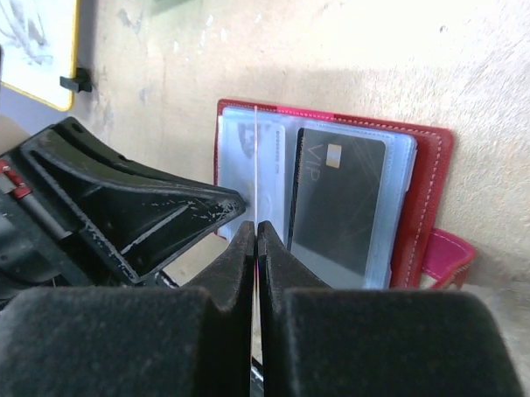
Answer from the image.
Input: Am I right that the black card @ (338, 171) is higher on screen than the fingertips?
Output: Yes.
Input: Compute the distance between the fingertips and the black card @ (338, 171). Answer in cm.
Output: 5.1 centimeters away.
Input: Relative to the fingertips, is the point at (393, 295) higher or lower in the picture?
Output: The point at (393, 295) is lower in the picture.
